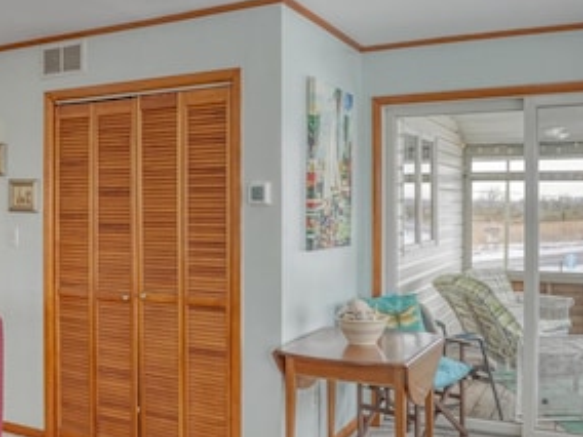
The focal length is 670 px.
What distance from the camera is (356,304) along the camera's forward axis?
134 inches

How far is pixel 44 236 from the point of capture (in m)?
3.96

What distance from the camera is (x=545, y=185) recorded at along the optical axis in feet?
13.4

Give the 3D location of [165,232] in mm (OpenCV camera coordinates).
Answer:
(-693, 79, 3598)

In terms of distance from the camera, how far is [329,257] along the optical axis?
389cm

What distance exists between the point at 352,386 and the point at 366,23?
2188mm

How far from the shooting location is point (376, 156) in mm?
4340

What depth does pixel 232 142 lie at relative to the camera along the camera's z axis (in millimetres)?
3399

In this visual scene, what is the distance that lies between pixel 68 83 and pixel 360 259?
212 centimetres

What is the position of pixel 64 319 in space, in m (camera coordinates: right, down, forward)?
(-1.36, 0.60, 3.92)

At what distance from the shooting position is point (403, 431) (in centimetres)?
295

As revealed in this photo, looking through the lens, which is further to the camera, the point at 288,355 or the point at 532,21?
the point at 532,21

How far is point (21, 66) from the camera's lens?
13.3ft

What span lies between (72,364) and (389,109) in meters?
2.53

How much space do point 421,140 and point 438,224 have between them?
0.56 metres

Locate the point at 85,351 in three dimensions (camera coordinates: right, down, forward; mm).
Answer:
(-1215, 784, 3842)

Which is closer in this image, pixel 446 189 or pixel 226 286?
pixel 226 286

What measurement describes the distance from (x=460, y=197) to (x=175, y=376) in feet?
6.88

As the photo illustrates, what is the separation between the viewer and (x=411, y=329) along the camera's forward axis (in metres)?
3.86

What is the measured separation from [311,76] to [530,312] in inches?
76.6
